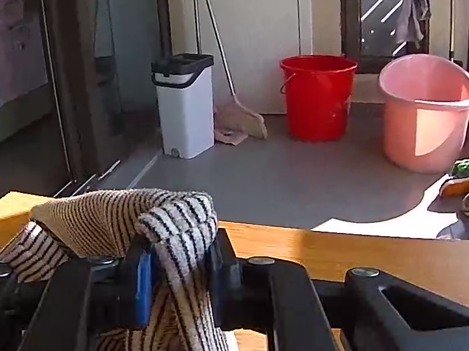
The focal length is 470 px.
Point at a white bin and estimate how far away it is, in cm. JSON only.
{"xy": [186, 103], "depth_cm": 184.4}
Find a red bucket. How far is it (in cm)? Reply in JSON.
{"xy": [319, 97], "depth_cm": 189.8}
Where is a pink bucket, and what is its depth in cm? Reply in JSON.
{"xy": [428, 110], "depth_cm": 150.8}
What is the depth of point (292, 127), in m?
2.042
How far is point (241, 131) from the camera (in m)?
2.097
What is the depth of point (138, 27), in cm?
223.9
